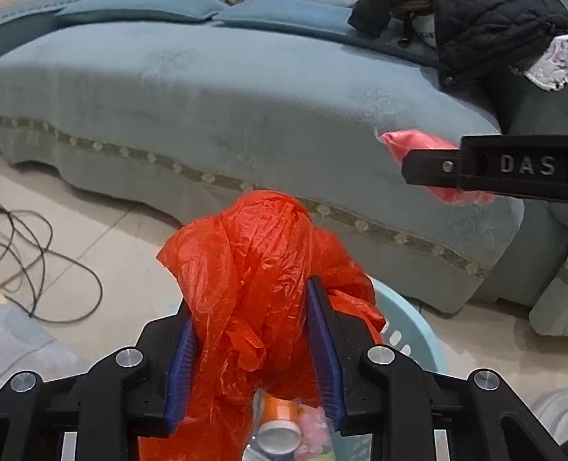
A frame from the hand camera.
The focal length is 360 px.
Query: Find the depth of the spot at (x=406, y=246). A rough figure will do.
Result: Roughly 69 cm
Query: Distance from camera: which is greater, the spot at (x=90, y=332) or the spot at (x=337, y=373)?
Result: The spot at (x=90, y=332)
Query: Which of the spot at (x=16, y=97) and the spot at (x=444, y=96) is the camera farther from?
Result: The spot at (x=16, y=97)
